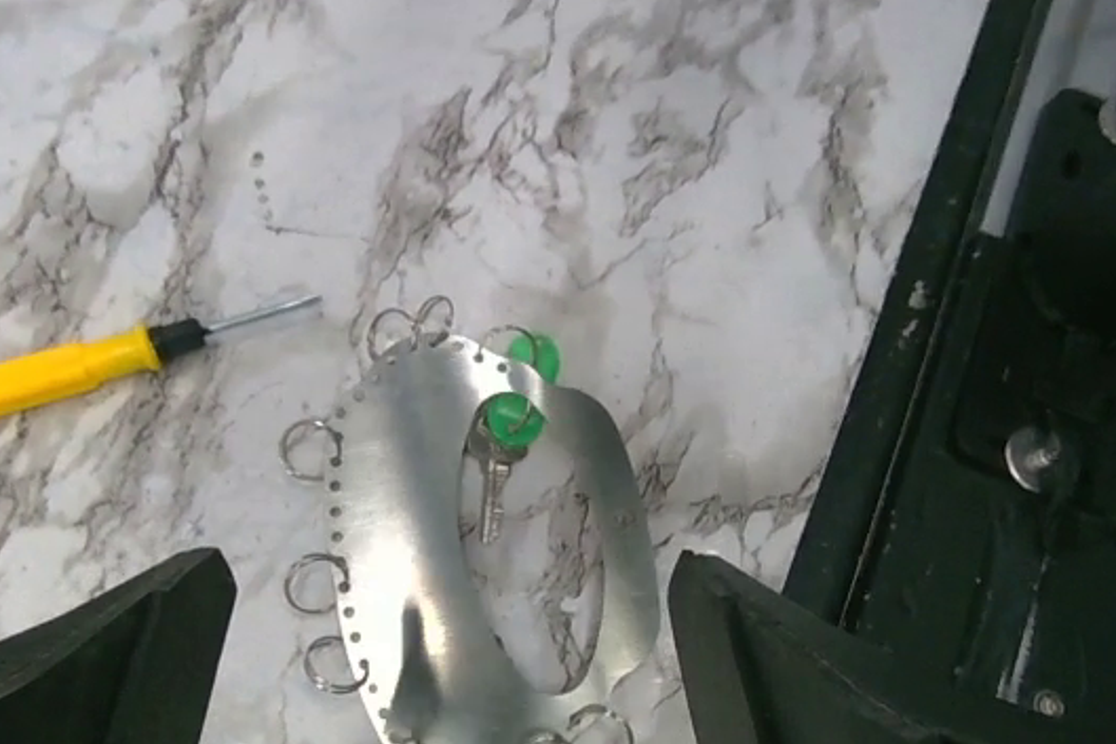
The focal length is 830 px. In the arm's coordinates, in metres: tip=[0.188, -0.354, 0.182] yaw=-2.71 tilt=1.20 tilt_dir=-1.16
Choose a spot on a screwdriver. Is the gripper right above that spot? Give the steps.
Screwdriver: pixel (17, 384)
Going straight down, the gripper lands at: (442, 661)
Gap right in the image: about -0.162 m
Gap up in the image: about 0.099 m
Image right, in the arm's axes = (cos(yaw), sin(yaw)) = (cos(-2.71), sin(-2.71)) = (-0.908, -0.418)
Image up, in the arm's axes = (-sin(yaw), cos(yaw)) = (0.418, -0.908)
Move = gap right * image right + gap up * image up = -0.162 * (-0.908, -0.418) + 0.099 * (0.418, -0.908) = (0.188, -0.022) m
Target = tip + move = (0.188, -0.354) + (0.188, -0.022) = (0.376, -0.376) m
Length of the move = sqrt(0.188^2 + (-0.022)^2) = 0.189 m
Lined up (within 0.02 m)? 0.189 >= 0.02, so no
